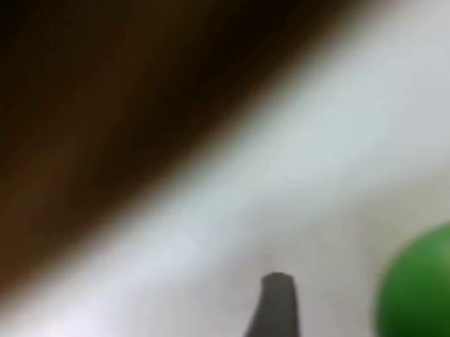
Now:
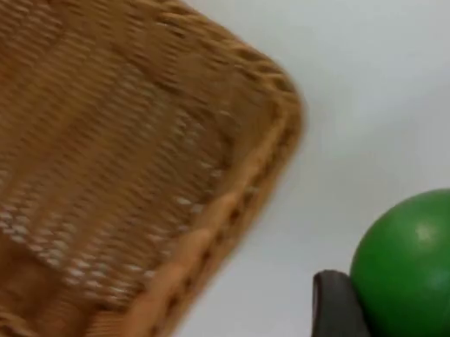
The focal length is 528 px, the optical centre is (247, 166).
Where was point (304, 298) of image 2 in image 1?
out of view
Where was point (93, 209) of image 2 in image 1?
out of view
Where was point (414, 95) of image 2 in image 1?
out of view
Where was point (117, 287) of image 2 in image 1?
out of view
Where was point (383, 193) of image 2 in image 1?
out of view
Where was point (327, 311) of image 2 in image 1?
on the gripper
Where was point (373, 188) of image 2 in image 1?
out of view
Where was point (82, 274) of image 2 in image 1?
out of view
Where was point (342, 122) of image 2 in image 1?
out of view
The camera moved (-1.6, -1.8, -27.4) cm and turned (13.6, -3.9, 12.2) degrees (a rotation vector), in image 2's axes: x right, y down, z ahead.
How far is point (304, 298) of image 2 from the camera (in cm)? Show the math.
In image 1: out of view, so can't triangulate
Depth by eye ≈ 38.4 cm
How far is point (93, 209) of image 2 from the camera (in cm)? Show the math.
In image 1: out of view, so can't triangulate
Depth by eye ≈ 39.9 cm
